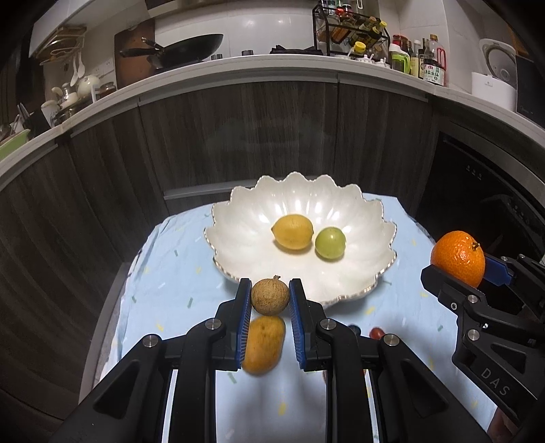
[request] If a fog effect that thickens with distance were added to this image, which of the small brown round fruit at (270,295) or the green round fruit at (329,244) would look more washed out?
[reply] The green round fruit
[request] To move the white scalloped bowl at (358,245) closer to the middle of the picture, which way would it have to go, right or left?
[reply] Left
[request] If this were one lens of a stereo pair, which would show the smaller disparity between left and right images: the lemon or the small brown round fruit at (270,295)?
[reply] The lemon
